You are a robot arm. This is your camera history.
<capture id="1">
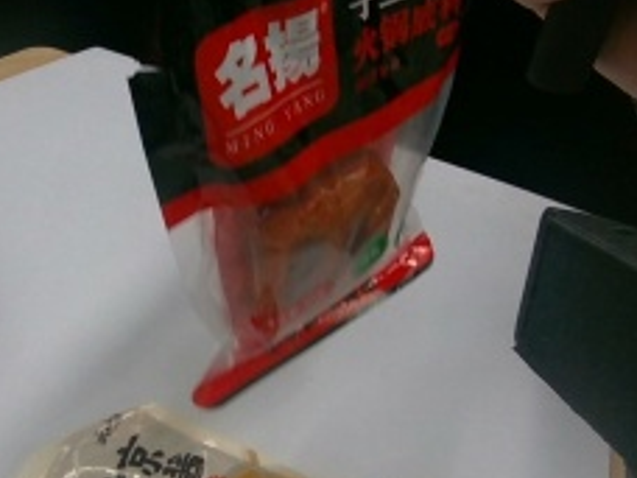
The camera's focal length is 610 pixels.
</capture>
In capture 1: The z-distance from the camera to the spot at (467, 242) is 45.4 centimeters.
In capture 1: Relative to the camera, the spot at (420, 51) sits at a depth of 17.3 centimeters.
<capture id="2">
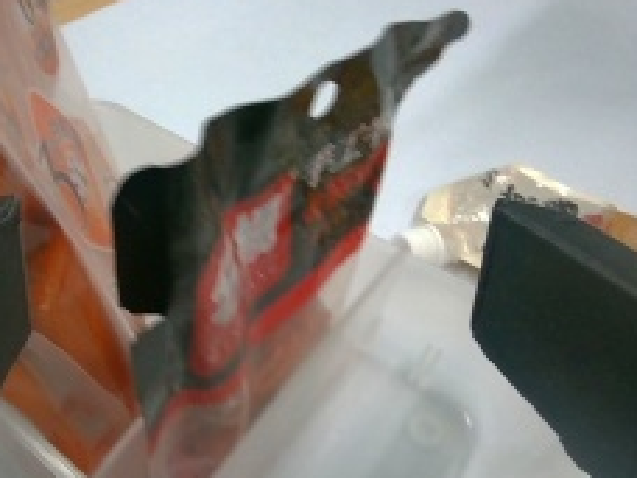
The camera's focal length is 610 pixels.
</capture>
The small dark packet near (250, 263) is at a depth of 13.2 centimeters.
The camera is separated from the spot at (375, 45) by 12.9 centimeters.
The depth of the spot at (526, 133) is 38.9 centimeters.
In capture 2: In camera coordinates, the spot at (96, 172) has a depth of 20.8 centimeters.
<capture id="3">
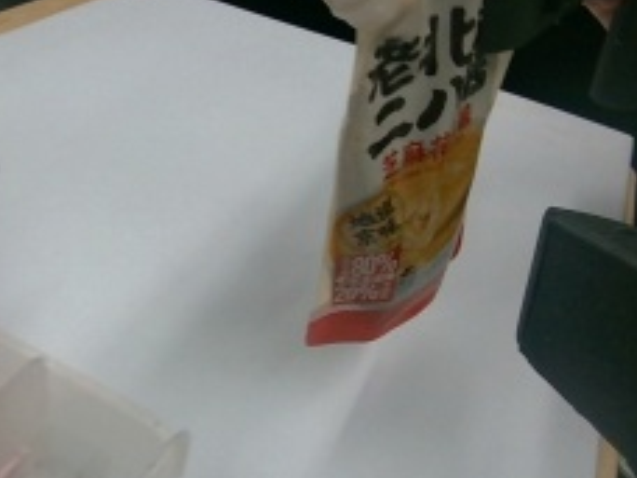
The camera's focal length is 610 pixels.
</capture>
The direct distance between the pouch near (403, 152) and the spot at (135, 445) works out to 13.4 centimeters.
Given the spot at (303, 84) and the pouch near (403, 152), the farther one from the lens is the spot at (303, 84).
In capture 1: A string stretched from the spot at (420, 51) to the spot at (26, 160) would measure 33.6 centimeters.
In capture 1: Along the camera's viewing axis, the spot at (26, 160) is 41.1 centimeters out.
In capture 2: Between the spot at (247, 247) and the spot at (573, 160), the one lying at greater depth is the spot at (573, 160).
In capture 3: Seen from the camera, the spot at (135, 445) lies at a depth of 20.0 centimeters.
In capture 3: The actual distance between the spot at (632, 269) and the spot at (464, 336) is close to 26.1 centimeters.
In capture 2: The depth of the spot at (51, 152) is 16.7 centimeters.
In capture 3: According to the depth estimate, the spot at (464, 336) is 33.6 centimeters from the camera.
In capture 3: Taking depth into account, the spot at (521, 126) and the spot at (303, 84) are 18.9 centimeters apart.
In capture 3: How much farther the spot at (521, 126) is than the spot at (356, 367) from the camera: 25.5 centimeters.
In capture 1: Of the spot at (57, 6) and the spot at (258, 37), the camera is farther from the spot at (57, 6).
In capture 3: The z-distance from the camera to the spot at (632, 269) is 8.2 centimeters.
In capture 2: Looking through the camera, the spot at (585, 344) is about 8.9 centimeters away.
